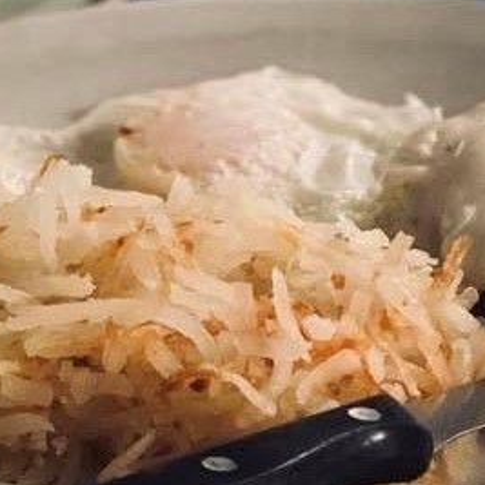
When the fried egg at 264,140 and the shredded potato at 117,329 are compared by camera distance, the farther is the fried egg.
